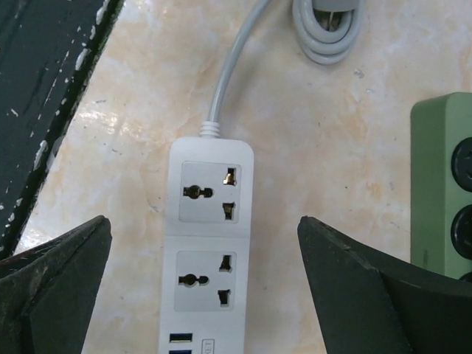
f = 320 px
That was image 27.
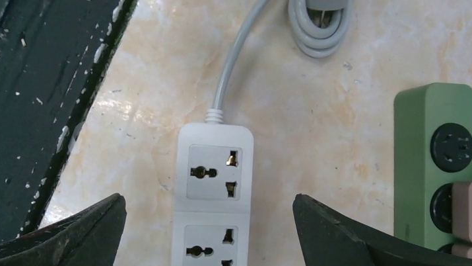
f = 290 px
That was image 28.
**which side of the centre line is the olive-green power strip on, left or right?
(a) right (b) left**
(a) right

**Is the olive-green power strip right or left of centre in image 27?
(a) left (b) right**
(b) right

